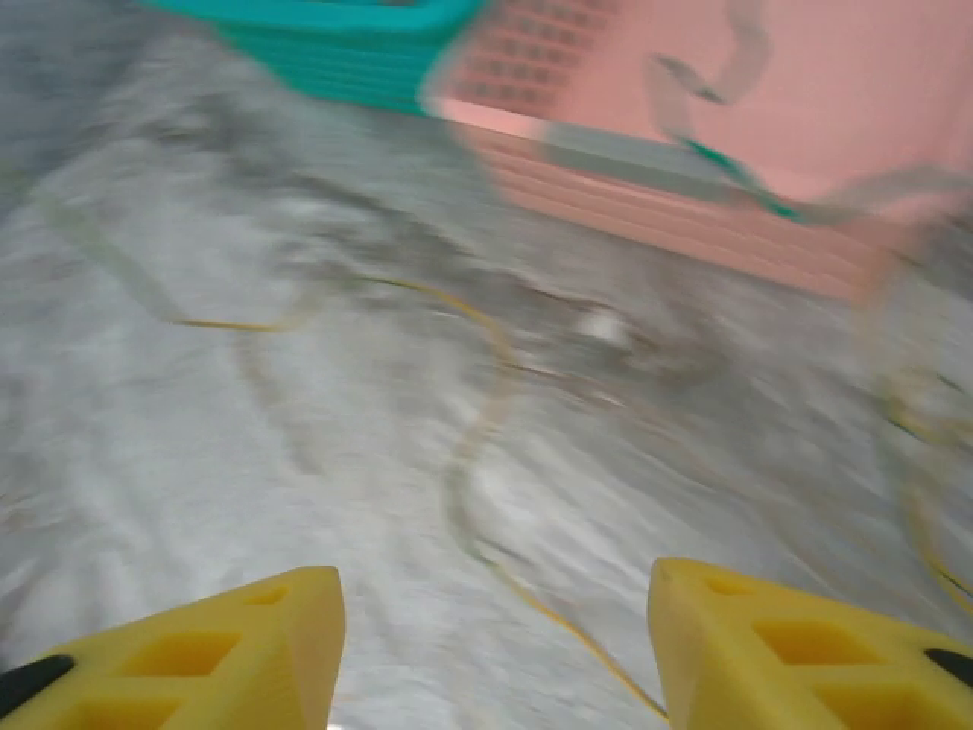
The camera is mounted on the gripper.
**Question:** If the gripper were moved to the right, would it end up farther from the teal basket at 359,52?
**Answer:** yes

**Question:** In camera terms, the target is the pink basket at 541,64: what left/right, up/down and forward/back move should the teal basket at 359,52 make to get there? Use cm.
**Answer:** 9.9 centimetres right, 0.3 centimetres down and 0.8 centimetres forward

